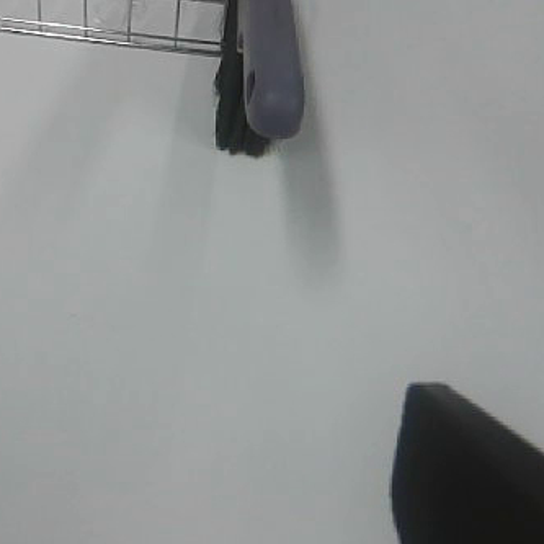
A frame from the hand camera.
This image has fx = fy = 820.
Is the brush handle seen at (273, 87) left or right of the robot hand?
right
Looking down the gripper's axis, how far ahead of the tips is the brush handle?
29.1 cm
